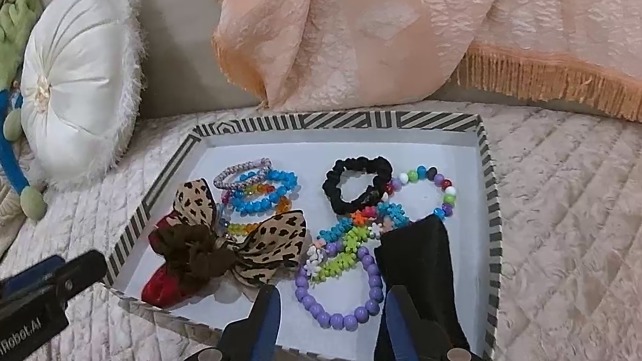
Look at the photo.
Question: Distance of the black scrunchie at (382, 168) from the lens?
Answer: It's about 27cm away.

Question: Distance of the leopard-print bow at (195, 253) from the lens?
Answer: It's about 23cm away.

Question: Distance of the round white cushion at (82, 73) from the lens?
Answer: It's about 35cm away.

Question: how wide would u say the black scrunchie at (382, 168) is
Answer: My estimate is 6cm.

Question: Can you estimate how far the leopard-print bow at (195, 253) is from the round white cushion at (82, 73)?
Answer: I get 38cm.

